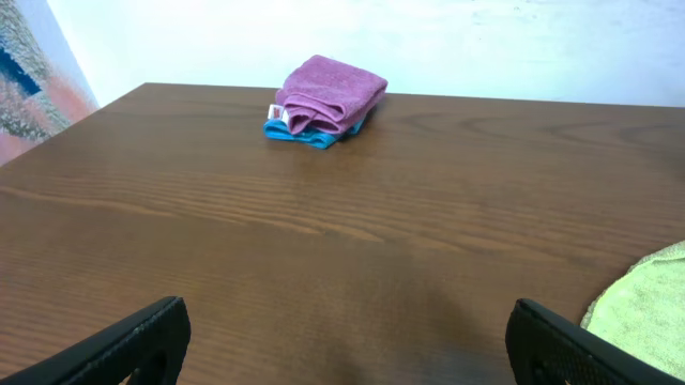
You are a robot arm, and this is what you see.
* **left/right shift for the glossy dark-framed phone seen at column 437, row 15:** Not in this picture
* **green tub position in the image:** Not in this picture
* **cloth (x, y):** column 648, row 310
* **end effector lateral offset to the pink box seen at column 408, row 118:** Can't see any pink box
